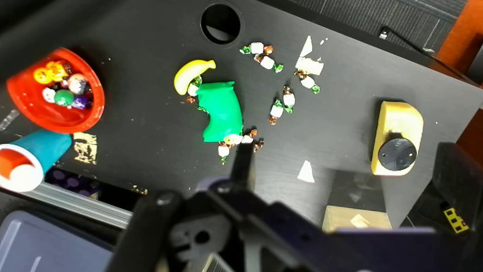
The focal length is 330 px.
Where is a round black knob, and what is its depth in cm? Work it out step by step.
Position in the image: (396, 154)
Edge pixels: (378, 159), (415, 148)
Size in pixels = sqrt((415 - 378)^2 + (159 - 148)^2) = 39 px
Real size ≈ 7.0 cm
Depth = focal length * real size / size in pixels = 330 * 7.0 / 39 = 59.2 cm
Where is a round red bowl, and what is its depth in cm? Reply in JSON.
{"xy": [55, 122], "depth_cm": 65.4}
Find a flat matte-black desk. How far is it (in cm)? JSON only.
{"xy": [337, 93], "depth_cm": 66.4}
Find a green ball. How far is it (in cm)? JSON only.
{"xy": [63, 97], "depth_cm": 61.6}
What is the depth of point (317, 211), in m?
0.790
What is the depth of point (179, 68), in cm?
65.0
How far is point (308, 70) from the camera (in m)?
0.645
